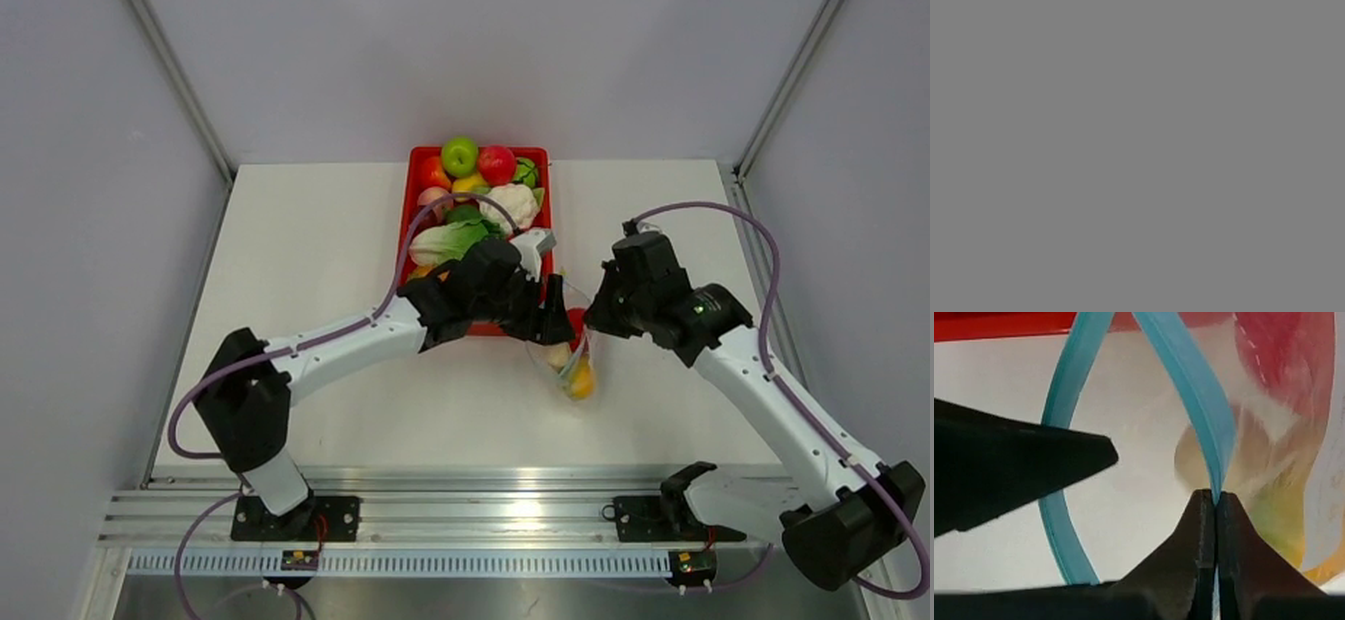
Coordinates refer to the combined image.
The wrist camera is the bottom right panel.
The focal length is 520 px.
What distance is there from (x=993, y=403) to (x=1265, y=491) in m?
0.290

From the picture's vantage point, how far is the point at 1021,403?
1.397ft

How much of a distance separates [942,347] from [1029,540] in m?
0.174

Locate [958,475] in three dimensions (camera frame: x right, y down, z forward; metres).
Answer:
(-0.060, 0.003, 0.188)

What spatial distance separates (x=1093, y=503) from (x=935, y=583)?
208mm

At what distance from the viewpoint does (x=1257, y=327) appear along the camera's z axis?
0.683 feet

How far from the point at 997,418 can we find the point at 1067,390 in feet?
0.085

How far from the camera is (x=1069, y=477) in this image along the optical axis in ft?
0.669

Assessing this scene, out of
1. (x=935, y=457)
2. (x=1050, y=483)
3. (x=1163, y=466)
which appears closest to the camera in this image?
(x=935, y=457)

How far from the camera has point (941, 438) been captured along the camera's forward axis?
0.175 m

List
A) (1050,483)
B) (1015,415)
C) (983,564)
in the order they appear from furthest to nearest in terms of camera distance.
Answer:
(983,564) > (1015,415) > (1050,483)

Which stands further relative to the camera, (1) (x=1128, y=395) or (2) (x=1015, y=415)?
(2) (x=1015, y=415)

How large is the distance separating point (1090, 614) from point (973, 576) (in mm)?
496

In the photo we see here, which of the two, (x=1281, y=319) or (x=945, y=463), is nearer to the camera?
(x=945, y=463)

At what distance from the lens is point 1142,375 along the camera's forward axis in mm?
367

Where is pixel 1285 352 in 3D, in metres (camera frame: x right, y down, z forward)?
(0.060, -0.047, 0.208)

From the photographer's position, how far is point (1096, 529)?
16.54 inches

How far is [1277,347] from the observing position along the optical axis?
20.8 cm

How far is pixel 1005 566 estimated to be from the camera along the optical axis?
0.479 metres

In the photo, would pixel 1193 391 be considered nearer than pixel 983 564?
Yes

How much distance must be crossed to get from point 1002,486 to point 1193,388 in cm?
9.3

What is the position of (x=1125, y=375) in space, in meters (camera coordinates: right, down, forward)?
(-0.009, -0.064, 0.373)

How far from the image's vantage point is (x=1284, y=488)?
0.211 meters
